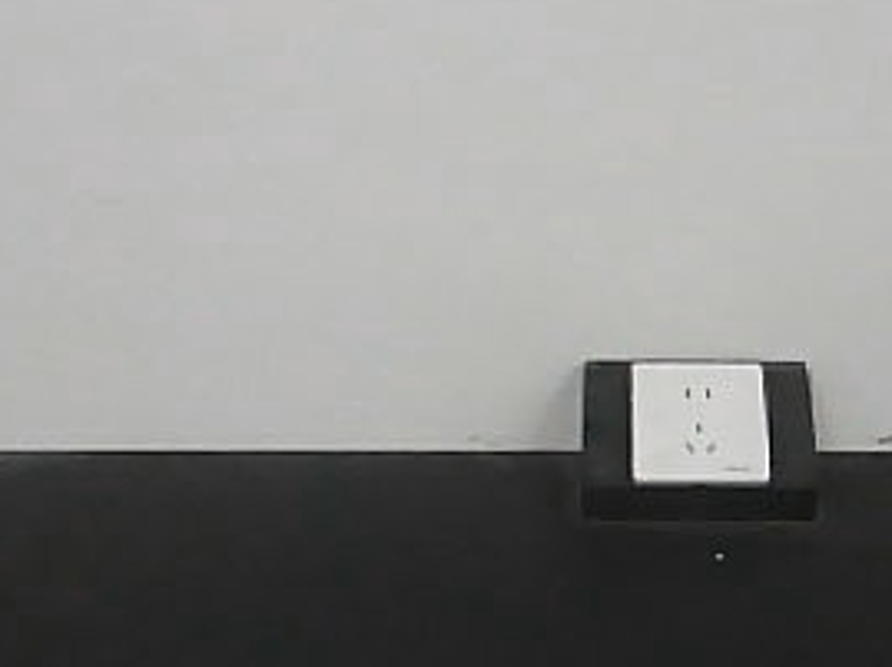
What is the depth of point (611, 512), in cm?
100.8
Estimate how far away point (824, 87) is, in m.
0.990
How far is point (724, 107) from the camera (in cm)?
99.6
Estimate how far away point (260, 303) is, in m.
1.048
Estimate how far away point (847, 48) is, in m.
0.981
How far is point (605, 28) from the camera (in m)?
0.977
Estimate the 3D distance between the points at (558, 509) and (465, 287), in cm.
15.6
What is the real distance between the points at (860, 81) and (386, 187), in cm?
29.7
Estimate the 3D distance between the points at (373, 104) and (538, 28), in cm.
11.1
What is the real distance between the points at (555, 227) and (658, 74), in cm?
11.5
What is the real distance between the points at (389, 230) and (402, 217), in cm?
1.2
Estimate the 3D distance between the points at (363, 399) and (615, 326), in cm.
17.4
